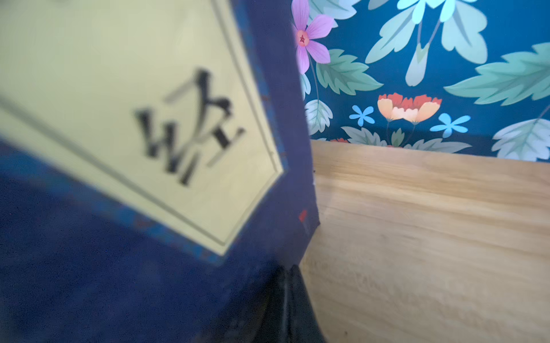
| the spot at (276, 123) z-depth | 67 millimetres |
| the spot at (353, 197) z-depth | 136 millimetres |
| the spot at (372, 93) z-depth | 231 millimetres |
